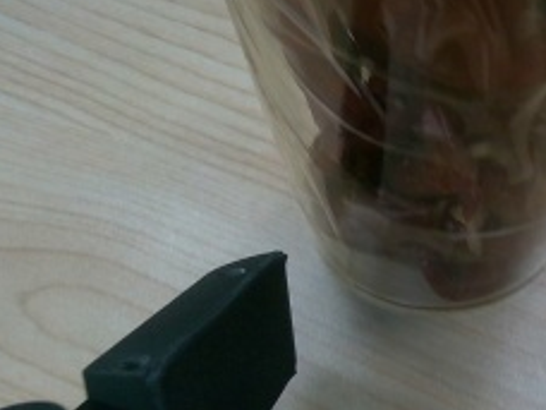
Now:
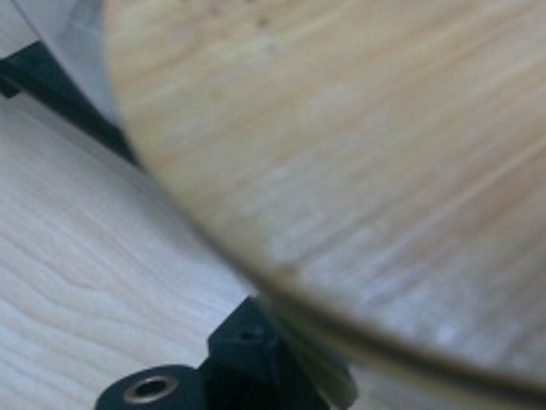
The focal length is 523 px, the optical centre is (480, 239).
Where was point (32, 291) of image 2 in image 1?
out of view
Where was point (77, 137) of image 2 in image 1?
out of view
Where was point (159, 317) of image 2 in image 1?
out of view
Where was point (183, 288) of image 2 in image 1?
out of view
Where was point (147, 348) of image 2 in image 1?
out of view
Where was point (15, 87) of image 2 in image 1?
out of view
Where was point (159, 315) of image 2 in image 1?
out of view
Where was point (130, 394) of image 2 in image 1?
out of view
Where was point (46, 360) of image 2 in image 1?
out of view
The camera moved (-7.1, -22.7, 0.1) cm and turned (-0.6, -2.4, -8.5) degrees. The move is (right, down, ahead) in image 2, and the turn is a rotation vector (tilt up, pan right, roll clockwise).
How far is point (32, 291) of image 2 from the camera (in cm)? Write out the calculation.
Match in image 1: out of view, so can't triangulate
Depth ≈ 21.7 cm
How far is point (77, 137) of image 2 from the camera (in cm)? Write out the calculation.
Match in image 1: out of view, so can't triangulate
Depth ≈ 26.0 cm
